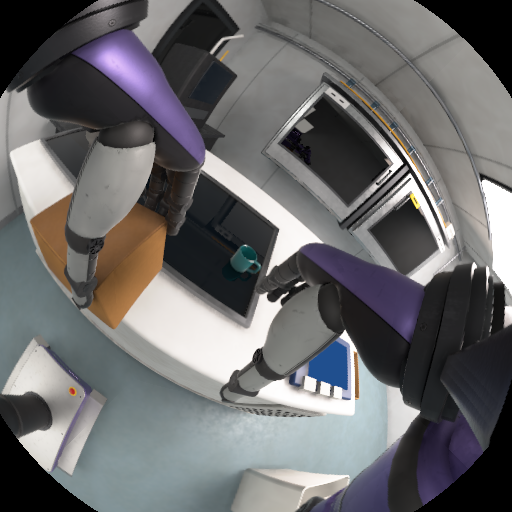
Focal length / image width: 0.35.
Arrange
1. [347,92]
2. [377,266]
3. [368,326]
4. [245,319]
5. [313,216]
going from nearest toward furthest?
[368,326], [377,266], [245,319], [347,92], [313,216]

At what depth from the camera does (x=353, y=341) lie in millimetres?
91

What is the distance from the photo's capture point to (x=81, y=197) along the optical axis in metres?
0.072

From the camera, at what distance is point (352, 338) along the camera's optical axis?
0.091 meters

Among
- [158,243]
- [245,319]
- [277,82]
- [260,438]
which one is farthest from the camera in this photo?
[277,82]

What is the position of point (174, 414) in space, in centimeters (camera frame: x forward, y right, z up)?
(77.7, -53.3, -103.7)

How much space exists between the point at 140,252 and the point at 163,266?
27.2 centimetres

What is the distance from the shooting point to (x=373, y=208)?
2.067 meters

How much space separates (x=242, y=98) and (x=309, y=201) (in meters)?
1.994

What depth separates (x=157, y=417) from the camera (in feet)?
2.293

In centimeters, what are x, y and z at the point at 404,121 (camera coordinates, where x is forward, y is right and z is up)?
(153.0, 225.7, 204.4)

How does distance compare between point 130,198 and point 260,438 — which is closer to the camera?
point 130,198

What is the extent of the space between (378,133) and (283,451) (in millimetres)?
3417

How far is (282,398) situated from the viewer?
1.464 feet

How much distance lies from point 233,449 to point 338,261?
1563 mm

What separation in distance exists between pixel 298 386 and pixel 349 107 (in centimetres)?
250.0

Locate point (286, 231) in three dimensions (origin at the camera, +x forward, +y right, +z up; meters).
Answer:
(1.169, 0.200, 0.160)

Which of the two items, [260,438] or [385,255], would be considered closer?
[260,438]

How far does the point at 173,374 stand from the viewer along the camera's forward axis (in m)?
0.723

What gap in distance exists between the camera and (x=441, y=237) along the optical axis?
1.872m

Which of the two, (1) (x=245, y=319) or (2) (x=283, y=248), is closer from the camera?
(1) (x=245, y=319)

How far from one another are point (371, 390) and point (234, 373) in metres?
3.444

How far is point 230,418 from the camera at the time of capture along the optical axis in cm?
95.3
